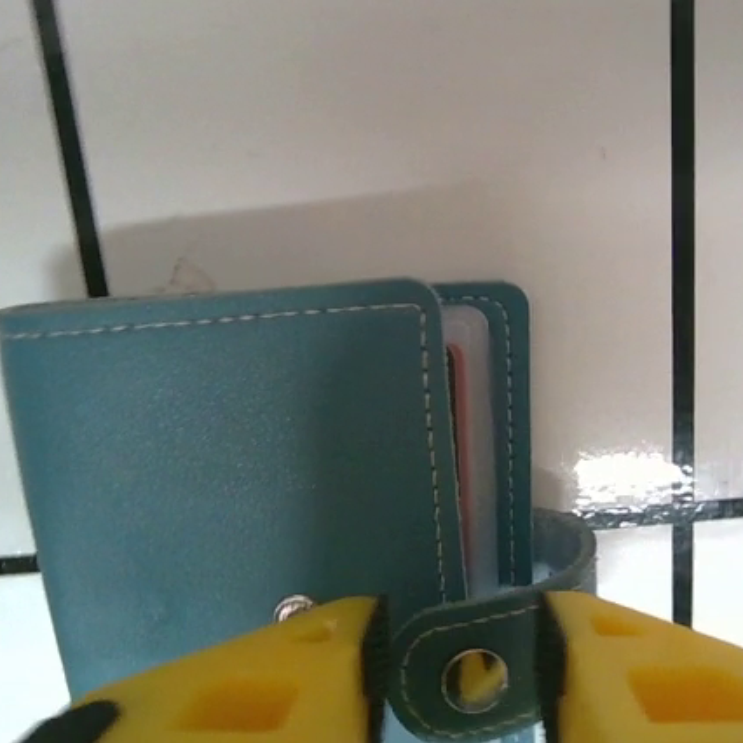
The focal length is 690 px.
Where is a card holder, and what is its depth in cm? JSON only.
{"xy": [232, 456], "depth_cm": 10.2}
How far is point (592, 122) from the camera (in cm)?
11.2
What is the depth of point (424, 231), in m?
0.115
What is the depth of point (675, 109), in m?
0.112
